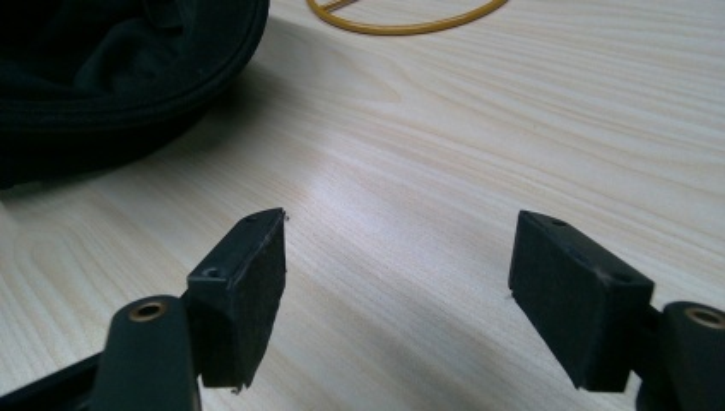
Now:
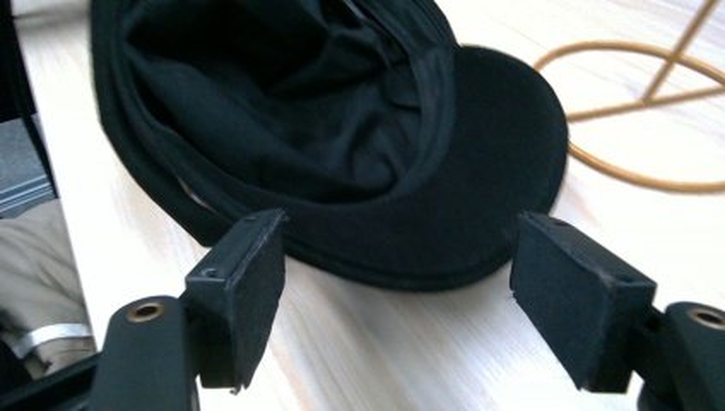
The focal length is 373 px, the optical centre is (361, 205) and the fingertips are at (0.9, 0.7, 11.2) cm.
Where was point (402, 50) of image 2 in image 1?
out of view
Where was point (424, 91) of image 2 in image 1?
[183, 7]
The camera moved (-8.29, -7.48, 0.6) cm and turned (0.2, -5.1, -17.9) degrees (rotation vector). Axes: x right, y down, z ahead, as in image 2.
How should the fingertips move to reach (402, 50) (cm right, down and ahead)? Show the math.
In image 1: out of view, so can't triangulate
Depth ≈ 24.2 cm
Right of the camera = (x - centre x) * depth / focal length = (402 - 361) * 24.2 / 373 = 2.7 cm
Down from the camera = (y - centre y) * depth / focal length = (50 - 205) * 24.2 / 373 = -10.1 cm
Offset = (right, down, depth) - fingertips = (2.7, -10.1, 24.2) - (0.9, 0.7, 11.2) = (1.8, -10.8, 13.0) cm
Would the fingertips close on that exact spot? no
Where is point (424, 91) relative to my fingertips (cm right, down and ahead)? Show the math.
In image 1: (183, 7)
Lens distortion: small
Corrected for the turn = (183, 7) rotated by (-0.2, 5.1, 17.9) degrees = (288, -24)
Shift in x = 288 - 424 = -136 px
Pixels from centre = 288 - 361 = -73 px
Depth = (focal length * move right - pixels from centre * move ahead) / shift = (373 * (-8.29) - (-73) * 0.6) / (-136) = (-3092.17 - (-43.8)) / (-136) = -3048.37 / (-136) = 22.4 cm
Right of the camera = (x - centre x) * depth / focal length = (424 - 361) * 22.4 / 373 = 3.8 cm
Down from the camera = (y - centre y) * depth / focal length = (91 - 205) * 22.4 / 373 = -6.8 cm
Offset = (right, down, depth) - fingertips = (3.8, -6.8, 22.4) - (0.9, 0.7, 11.2) = (2.9, -7.5, 11.2) cm
Would the fingertips close on that exact spot? no
